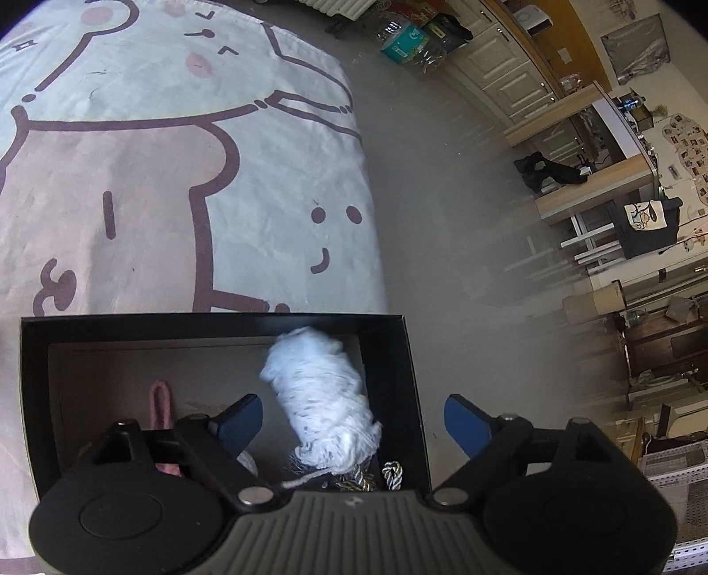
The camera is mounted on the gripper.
i need the depth for the spot at pixel column 121, row 223
6.5 inches
Based on this photo, what's the distance between the spot at pixel column 598, row 237 and the spot at pixel column 486, row 339?
55.0 inches
Between the spot at pixel column 486, row 339 and the spot at pixel column 203, row 82, which is at greater depth?
the spot at pixel column 486, row 339
I want to know how far the spot at pixel column 141, row 554 is from the camera.
1.5 inches
which of the spot at pixel column 598, row 237 and the spot at pixel column 363, row 187 does the camera see from farther away
the spot at pixel column 598, row 237
How far does the camera sit from the spot at pixel column 479, row 127?
51.4 inches
